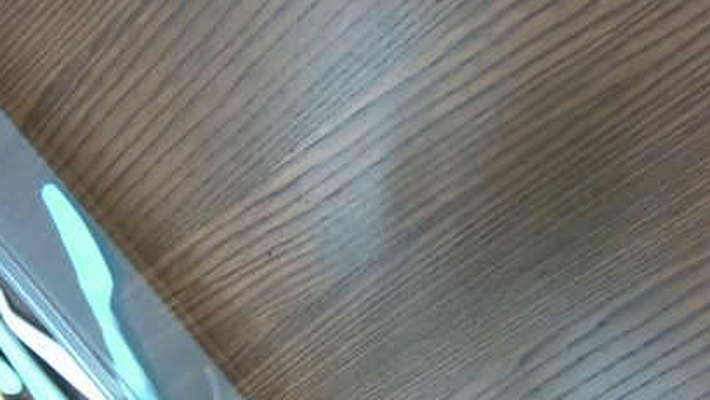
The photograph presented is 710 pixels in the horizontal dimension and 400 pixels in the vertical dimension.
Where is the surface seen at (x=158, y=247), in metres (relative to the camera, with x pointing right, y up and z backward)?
(-0.119, -0.029, -0.335)

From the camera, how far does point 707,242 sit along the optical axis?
28.9 cm

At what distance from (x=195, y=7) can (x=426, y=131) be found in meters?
0.141

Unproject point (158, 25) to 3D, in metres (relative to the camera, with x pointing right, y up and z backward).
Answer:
(-0.108, 0.096, -0.313)

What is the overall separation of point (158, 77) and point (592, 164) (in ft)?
0.781

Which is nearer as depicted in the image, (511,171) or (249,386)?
(511,171)

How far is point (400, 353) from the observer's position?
1.061 ft

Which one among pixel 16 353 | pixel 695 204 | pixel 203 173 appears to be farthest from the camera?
pixel 16 353

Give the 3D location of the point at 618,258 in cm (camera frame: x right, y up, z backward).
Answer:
(13.8, -3.1, -29.7)

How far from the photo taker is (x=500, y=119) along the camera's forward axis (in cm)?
29.5

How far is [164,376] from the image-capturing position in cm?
34.0

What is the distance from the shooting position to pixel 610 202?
0.294 meters

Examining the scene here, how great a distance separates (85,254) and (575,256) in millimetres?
279

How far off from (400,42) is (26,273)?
213 millimetres

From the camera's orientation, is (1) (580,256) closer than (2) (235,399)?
Yes

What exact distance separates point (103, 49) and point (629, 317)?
1.068 feet

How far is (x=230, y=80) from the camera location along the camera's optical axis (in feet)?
1.025

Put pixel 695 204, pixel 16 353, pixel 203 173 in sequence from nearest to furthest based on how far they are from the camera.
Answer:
pixel 695 204, pixel 203 173, pixel 16 353

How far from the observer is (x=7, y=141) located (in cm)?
31.9

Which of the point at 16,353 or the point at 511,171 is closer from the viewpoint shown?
the point at 511,171

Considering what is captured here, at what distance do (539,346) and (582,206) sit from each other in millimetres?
81

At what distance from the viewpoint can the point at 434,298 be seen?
315mm

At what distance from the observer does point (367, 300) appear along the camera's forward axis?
0.321 metres
